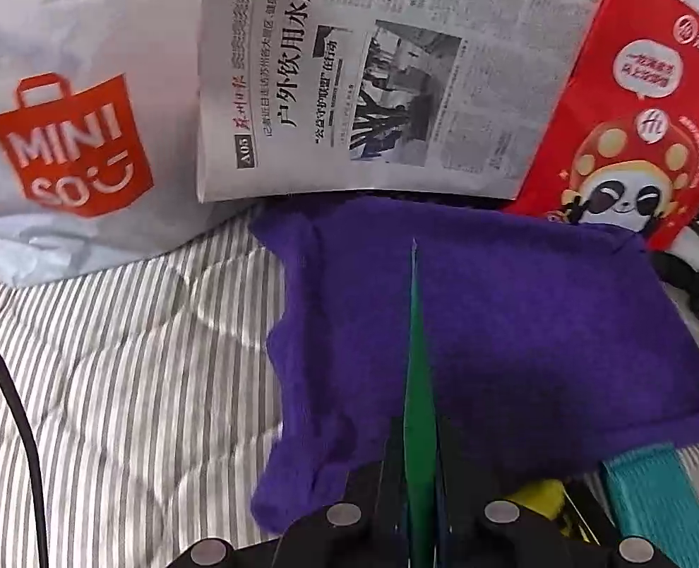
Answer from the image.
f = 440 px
- Could you figure out which of the surface at (294, 83) and the surface at (63, 440) is farther away?
= surface at (294, 83)
- What's the distance to the surface at (264, 20) from the camera position? (Unit: cm)
= 22.9
- Distance of the surface at (627, 321) from the lens? (Unit: cm)
= 32.9
- How far is the surface at (556, 222) from where the picture was taken? (Unit: cm)
= 35.5
- how far away is the surface at (340, 552) from the camera in this shot
(Unit: cm)
= 6.4
- The surface at (63, 440) to the surface at (556, 222), how far? (Unit: cm)
= 41.1
- Give the depth of the surface at (57, 436) relative to the camera. (Unit: cm)
= 20.0
